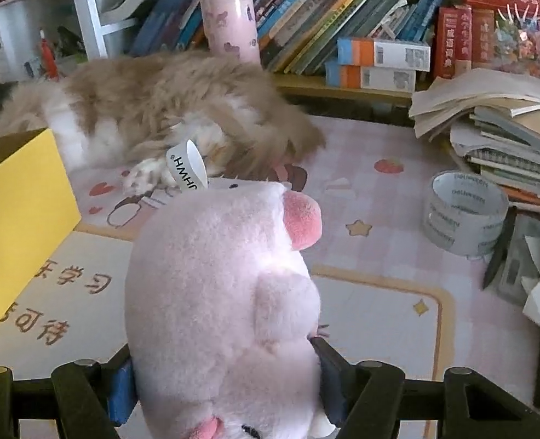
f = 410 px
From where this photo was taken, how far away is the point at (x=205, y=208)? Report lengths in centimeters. 11.8 centimeters
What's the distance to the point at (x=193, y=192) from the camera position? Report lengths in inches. 5.1 inches
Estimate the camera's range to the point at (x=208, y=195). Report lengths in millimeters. 124 millimeters
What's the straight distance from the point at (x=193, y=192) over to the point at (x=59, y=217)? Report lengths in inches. 13.4 inches
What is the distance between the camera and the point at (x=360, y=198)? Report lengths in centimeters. 44.3 centimeters
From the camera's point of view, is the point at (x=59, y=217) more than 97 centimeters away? No
